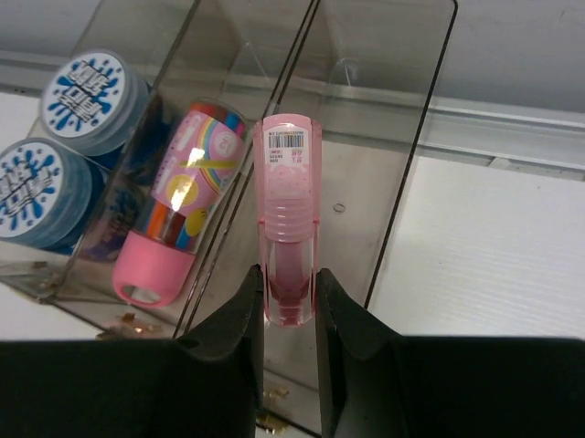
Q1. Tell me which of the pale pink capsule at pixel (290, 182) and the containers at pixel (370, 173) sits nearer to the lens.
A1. The pale pink capsule

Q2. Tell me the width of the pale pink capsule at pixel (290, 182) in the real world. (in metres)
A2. Approx. 0.024 metres

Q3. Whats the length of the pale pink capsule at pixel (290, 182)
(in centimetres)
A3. Approx. 8.5 centimetres

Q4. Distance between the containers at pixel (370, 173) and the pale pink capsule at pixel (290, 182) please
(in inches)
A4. Approx. 4.4 inches

